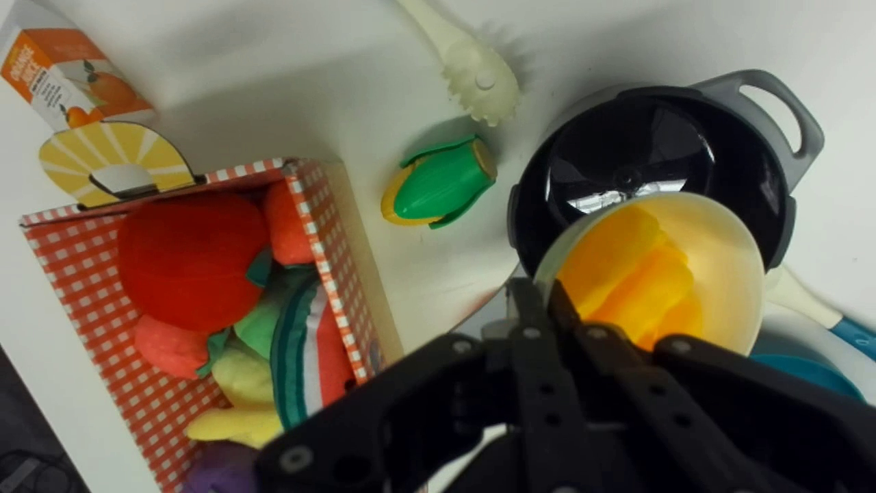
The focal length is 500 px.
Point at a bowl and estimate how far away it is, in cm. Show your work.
Location: (727, 274)
Edge pixels: (538, 266), (763, 275)
Apparent size = √((763 - 538)² + (275 - 266)²) = 225 px
Physical size ≈ 8.4 cm
Depth = focal length × physical size / apparent size = 500 × 8.4 / 225 = 18.7 cm
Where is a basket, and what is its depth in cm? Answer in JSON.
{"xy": [335, 254], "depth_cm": 27.6}
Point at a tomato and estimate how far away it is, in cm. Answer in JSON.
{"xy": [188, 256], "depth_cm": 26.6}
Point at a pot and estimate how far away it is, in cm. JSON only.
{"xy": [629, 146], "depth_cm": 28.8}
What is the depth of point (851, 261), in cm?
29.7
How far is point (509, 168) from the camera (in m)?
0.317
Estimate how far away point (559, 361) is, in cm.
10.8
